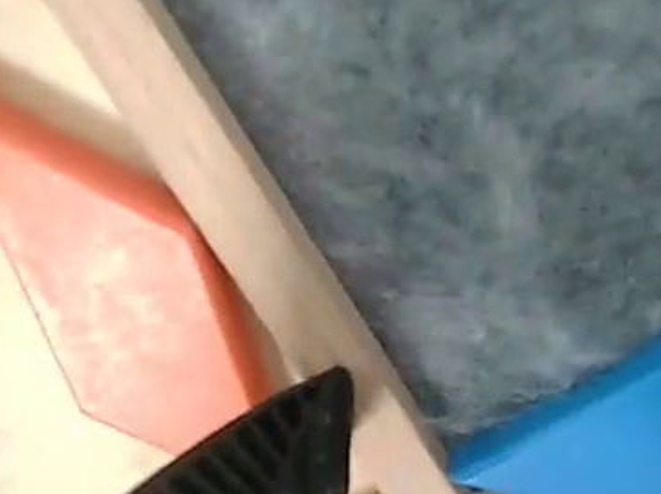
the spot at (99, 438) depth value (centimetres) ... 13.5
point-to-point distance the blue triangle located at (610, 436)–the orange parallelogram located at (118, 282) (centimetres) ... 7.4
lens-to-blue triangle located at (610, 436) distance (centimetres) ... 11.7
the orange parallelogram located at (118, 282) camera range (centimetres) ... 11.8
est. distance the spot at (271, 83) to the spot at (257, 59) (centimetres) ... 0.3
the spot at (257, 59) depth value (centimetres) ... 10.7
